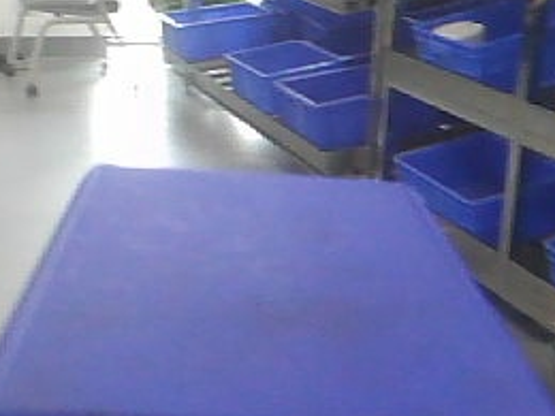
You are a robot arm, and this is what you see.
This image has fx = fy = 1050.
| pixel column 528, row 90 camera range | 2.4 m |
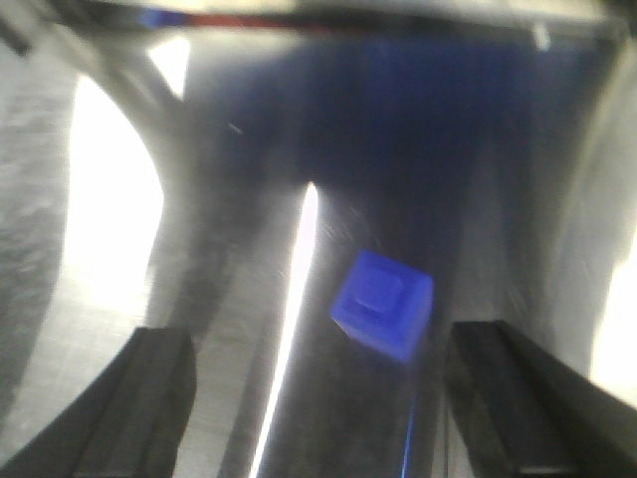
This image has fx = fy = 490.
| pixel column 417, row 358 camera range | 0.3 m |
